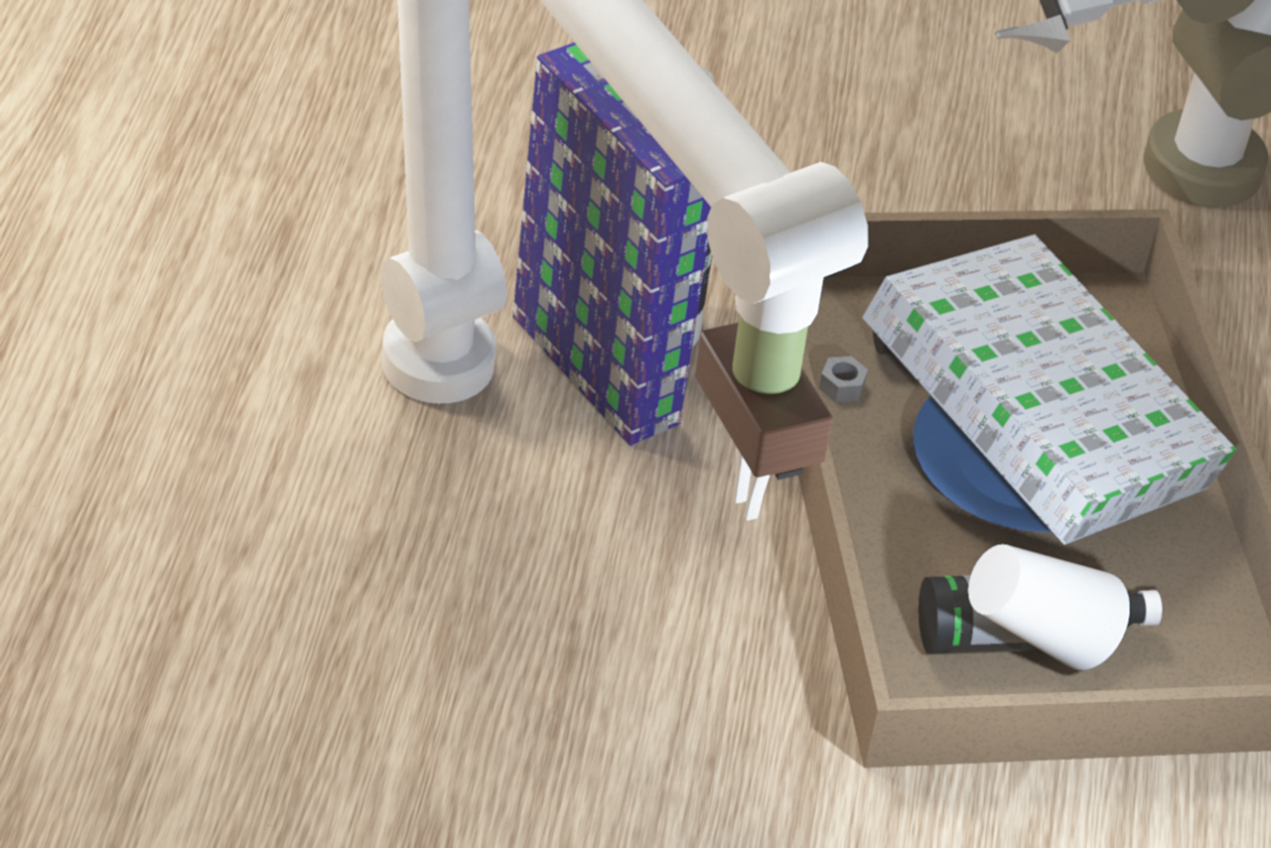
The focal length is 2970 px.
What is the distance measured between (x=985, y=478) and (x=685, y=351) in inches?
11.78

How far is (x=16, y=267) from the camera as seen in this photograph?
276.2 centimetres

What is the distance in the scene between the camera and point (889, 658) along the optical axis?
99.46 inches

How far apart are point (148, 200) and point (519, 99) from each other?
0.401 metres

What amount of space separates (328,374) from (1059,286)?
67.0cm

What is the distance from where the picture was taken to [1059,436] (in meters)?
2.549

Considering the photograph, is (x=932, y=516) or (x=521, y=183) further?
(x=521, y=183)

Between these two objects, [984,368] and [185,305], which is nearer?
[984,368]

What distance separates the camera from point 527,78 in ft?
9.938

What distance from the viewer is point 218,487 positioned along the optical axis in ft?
8.509

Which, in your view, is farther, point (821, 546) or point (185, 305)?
point (185, 305)

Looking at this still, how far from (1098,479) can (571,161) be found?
529mm

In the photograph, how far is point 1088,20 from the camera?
9.147ft

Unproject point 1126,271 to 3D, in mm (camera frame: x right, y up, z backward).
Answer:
(480, 149, -2904)

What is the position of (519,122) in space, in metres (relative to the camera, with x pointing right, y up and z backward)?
(-0.116, 0.302, -2.979)

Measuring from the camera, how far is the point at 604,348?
264.9 cm

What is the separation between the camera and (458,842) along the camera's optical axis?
7.717 feet
